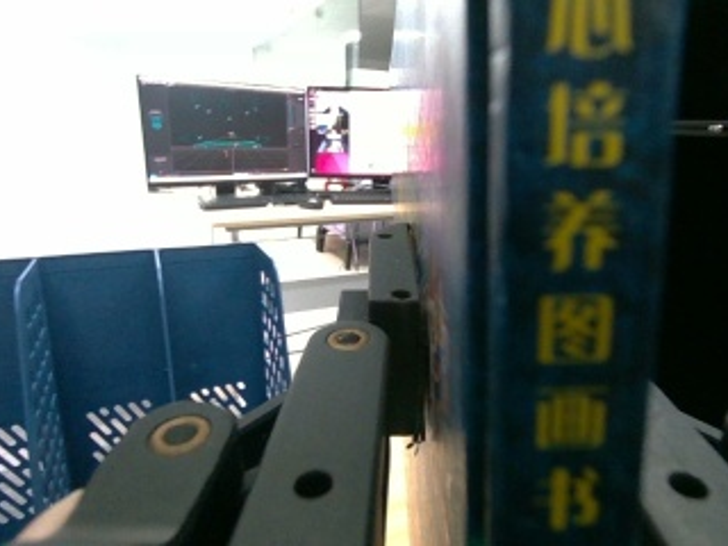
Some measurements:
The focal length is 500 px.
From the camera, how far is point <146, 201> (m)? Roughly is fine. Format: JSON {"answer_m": 2.19}
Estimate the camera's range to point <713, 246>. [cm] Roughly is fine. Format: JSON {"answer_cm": 125}
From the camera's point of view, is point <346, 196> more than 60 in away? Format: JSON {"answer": true}
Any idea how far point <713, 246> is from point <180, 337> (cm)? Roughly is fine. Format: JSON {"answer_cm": 137}
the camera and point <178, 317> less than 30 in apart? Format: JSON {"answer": true}
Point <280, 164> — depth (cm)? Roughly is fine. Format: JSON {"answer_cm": 199}
